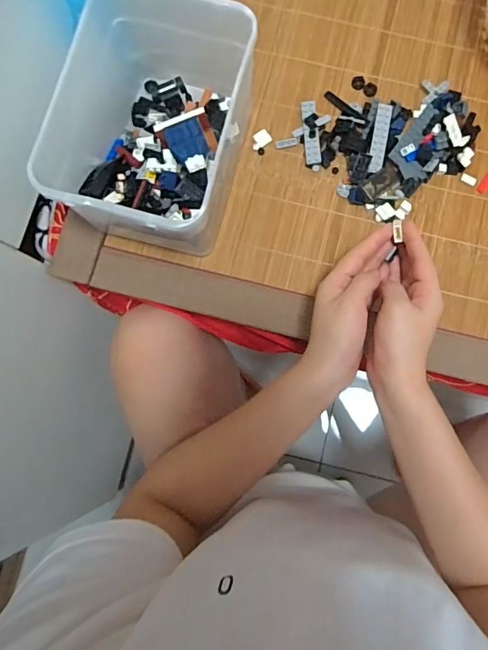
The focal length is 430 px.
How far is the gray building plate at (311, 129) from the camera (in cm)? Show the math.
Edge pixels: (309, 100), (313, 166)
Real span ≈ 7.2 cm
Span in the image = √((313 - 309)² + (166 - 100)²) = 66 px
Distance from the camera = focal length · real span / span in the image = 430 · 7.2 / 66 = 46.9 cm
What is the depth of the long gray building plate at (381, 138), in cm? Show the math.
Edge pixels: (385, 103), (373, 173)
Real span ≈ 7.7 cm
Span in the image = √((385 - 373)² + (173 - 103)²) = 71 px
Distance from the camera = focal length · real span / span in the image = 430 · 7.7 / 71 = 46.6 cm
